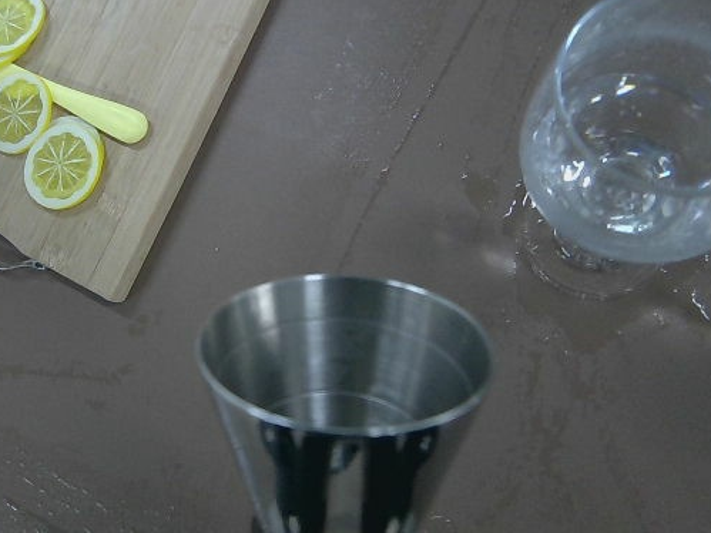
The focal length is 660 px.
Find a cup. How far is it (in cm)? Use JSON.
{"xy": [338, 436], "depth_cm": 14.7}
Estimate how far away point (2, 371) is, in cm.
44.2
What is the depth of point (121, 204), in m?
0.423
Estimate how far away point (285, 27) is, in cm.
43.7
